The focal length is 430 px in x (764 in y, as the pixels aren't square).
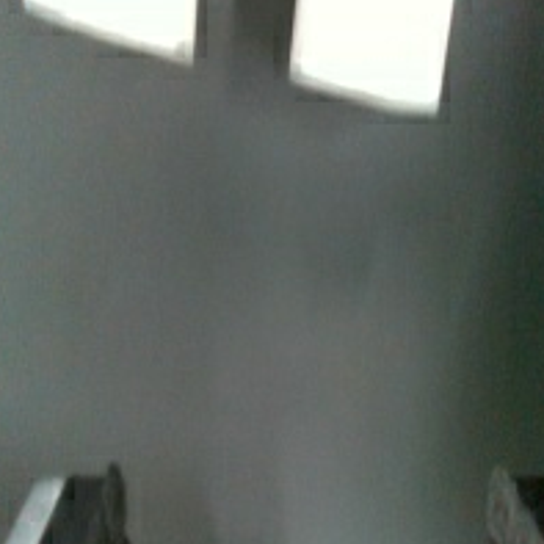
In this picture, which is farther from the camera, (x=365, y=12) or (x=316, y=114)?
(x=316, y=114)

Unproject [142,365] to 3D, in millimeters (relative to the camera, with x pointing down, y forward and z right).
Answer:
(16, 129, -38)

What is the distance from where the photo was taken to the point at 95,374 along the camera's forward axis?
0.419 feet

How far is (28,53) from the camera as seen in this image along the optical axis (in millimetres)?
115

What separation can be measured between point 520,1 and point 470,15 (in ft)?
0.047

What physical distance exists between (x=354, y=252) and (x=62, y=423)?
0.296 feet

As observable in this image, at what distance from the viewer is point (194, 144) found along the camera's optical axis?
0.121 metres

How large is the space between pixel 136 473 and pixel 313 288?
6.2cm

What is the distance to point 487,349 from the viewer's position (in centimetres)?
13.4

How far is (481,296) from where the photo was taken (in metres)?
0.132

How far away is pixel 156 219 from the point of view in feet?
0.406

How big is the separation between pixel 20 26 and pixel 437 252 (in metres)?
0.120

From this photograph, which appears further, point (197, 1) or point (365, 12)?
point (197, 1)

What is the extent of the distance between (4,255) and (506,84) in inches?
5.64

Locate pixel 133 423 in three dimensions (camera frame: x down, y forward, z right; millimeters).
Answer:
(25, 130, -41)

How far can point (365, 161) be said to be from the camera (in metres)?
0.124

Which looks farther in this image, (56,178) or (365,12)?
(56,178)

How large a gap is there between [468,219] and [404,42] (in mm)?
51

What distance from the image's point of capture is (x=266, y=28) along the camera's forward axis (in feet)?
0.386

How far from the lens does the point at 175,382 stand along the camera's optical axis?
0.130 meters

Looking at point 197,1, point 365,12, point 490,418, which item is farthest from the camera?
point 490,418

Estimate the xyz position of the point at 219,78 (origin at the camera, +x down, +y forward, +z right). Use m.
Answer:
(-0.030, 0.119, -0.014)

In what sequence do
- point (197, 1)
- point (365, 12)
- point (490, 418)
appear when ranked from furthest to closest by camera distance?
point (490, 418) → point (197, 1) → point (365, 12)
